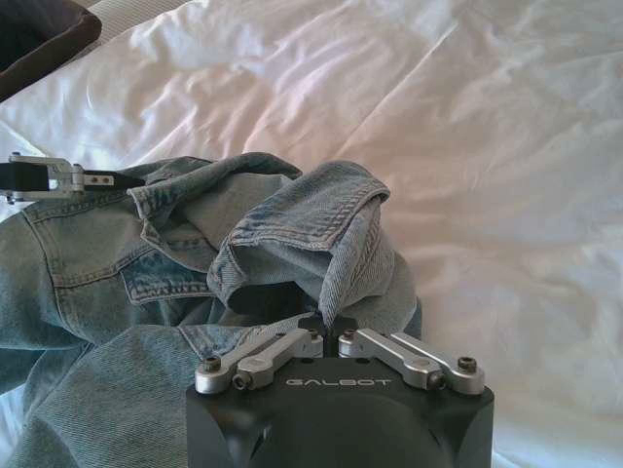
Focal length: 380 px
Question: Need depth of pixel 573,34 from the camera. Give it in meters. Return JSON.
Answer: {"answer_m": 0.66}

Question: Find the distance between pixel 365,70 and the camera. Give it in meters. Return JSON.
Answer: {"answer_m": 0.60}

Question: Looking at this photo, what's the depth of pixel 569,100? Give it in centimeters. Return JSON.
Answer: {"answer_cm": 57}

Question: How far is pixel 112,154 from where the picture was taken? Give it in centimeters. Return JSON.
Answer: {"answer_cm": 52}

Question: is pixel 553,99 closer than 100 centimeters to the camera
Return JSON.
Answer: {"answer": true}

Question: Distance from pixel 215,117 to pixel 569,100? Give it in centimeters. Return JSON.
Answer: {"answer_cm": 54}

